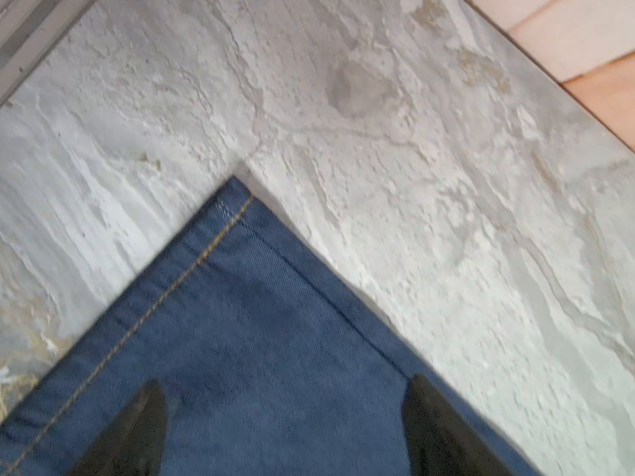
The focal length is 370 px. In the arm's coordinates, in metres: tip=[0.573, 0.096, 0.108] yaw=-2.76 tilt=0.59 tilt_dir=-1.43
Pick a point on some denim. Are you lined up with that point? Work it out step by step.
Denim: pixel (281, 369)
Spot straight below the gripper: (250, 316)
Gap right in the picture ≈ 0.015 m
Gap up in the picture ≈ -0.024 m
Picture right, in the arm's axes = (cos(yaw), sin(yaw)) = (cos(-2.76), sin(-2.76)) = (-0.928, -0.372)
Picture up, in the arm's axes = (-sin(yaw), cos(yaw)) = (0.372, -0.928)
Move = gap right × picture right + gap up × picture up = 0.015 × (-0.928, -0.372) + (-0.024) × (0.372, -0.928) = (-0.023, 0.017) m
Target = tip + move = (0.573, 0.096) + (-0.023, 0.017) = (0.550, 0.113) m
Length of the move = √((-0.023)² + 0.017²) = 0.029 m
Lined up (within 0.02 m)? 0.029 ≥ 0.02, so no
